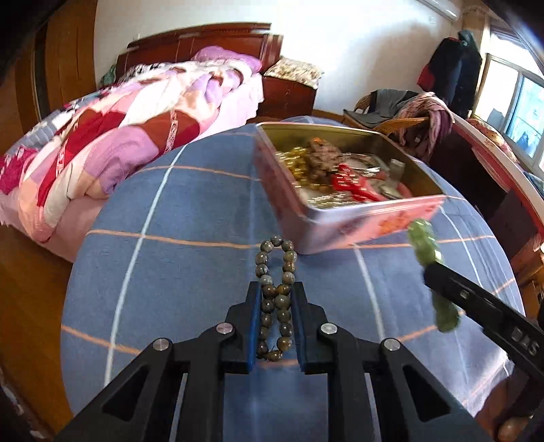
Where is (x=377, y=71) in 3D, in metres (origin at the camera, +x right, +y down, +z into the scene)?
(1.151, -1.810, 1.587)

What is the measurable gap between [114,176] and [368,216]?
47.4 cm

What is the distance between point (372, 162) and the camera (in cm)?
27.5

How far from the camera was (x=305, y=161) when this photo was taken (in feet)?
0.671

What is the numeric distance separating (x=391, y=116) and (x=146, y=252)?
1.481m

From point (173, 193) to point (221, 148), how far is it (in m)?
0.093

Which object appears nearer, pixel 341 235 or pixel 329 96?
pixel 341 235

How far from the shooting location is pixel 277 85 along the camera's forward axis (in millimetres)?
1604

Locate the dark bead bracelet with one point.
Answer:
(275,272)

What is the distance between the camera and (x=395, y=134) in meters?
0.955

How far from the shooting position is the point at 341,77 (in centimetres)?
173.6

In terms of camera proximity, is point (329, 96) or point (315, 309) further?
point (329, 96)

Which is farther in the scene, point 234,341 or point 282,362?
point 282,362

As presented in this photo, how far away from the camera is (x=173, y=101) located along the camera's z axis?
1.825ft

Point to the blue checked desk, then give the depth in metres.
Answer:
(177,211), 0.167 metres

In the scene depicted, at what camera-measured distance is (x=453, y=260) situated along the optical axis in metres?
0.177

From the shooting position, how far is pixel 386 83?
1.666 meters

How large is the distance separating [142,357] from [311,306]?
76 mm

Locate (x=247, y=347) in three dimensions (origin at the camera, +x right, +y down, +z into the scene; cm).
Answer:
(-1.0, 4.3, 7.1)
